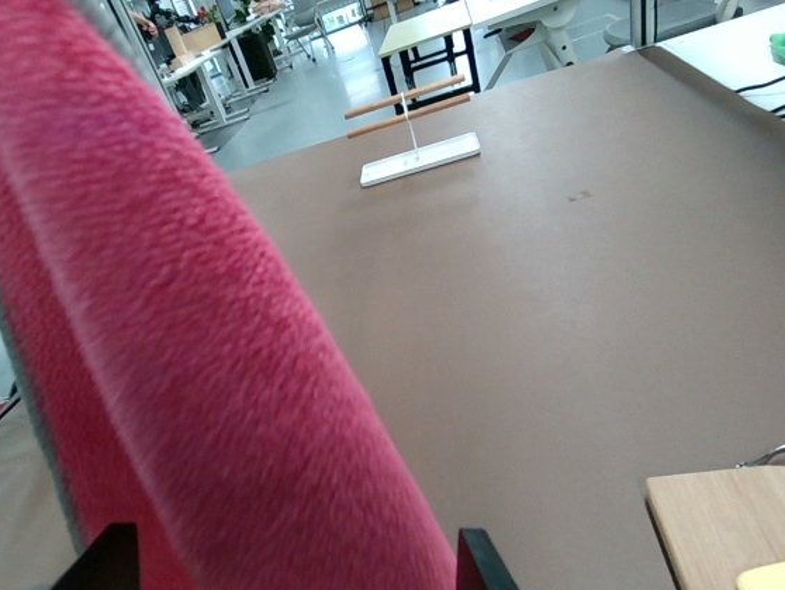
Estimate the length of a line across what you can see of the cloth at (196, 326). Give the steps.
Real span ≈ 7.8 cm
Edges: (32, 413), (291, 277)
Span in the image = √((291 − 32)² + (413 − 277)²) = 293 px
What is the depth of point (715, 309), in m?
0.508
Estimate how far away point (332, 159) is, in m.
1.253
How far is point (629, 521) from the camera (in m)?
0.380
